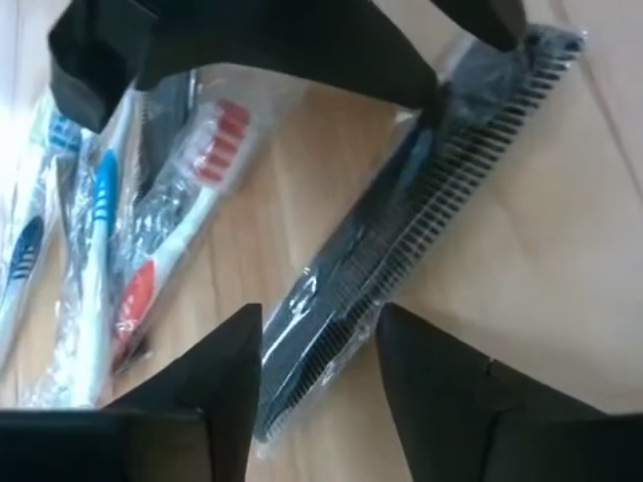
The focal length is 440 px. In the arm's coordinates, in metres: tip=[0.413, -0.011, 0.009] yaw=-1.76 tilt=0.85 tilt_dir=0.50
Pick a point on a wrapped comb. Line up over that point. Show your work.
Wrapped comb: at (418, 228)
Where the gripper would land: (351, 324)
Offset right in the image ≈ 0.021 m
Offset up in the image ≈ 0.023 m
Image right, in the arm's axes = (cos(yaw), sin(yaw)) = (cos(-1.76), sin(-1.76)) = (-0.188, -0.982)
Image up, in the arm's axes = (-sin(yaw), cos(yaw)) = (0.982, -0.188)
Move = offset right × image right + offset up × image up = 0.021 × (-0.188, -0.982) + 0.023 × (0.982, -0.188) = (0.019, -0.025) m
Target = tip + move = (0.413, -0.011) + (0.019, -0.025) = (0.432, -0.036) m
Distance to move = √(0.019² + (-0.025)²) = 0.031 m
Lined up to begin with (within 0.02 m)? 0.031 ≥ 0.02, so no
